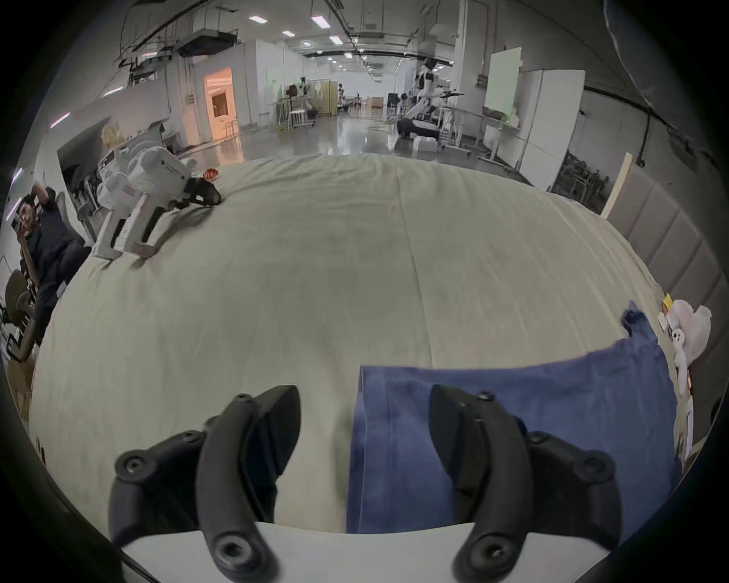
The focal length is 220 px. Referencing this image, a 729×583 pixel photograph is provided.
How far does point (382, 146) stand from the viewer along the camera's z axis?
8.654 ft

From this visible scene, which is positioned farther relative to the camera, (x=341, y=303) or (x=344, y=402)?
(x=341, y=303)

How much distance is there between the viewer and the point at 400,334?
17.2 centimetres

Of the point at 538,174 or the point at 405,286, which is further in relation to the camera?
the point at 538,174

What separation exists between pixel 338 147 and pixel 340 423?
127.61 inches

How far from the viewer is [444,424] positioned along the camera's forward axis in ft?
0.278

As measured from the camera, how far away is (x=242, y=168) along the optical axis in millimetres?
466

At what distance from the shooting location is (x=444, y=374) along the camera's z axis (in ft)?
0.486

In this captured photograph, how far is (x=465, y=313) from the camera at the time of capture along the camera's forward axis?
18.7cm

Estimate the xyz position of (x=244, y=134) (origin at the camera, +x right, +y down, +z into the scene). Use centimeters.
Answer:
(-308.8, -404.8, 397.7)

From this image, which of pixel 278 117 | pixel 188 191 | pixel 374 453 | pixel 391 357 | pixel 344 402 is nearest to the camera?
pixel 374 453

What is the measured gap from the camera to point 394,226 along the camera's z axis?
274 mm

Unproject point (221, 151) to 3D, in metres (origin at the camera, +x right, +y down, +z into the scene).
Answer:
(-2.831, -2.783, 3.036)

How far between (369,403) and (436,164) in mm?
593

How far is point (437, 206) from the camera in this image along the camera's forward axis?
0.325 metres

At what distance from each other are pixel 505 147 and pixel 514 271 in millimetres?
3899

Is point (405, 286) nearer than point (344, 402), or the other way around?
point (344, 402)

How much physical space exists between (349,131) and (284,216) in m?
4.311

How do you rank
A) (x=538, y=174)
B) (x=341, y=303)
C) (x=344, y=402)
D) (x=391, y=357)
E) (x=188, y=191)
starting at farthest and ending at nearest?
(x=538, y=174) > (x=188, y=191) > (x=341, y=303) > (x=391, y=357) > (x=344, y=402)

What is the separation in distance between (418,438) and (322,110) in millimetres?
7030

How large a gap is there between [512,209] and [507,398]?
0.390 m

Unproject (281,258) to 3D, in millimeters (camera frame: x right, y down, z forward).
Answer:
(-93, -37, 227)

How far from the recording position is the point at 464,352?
0.162 meters
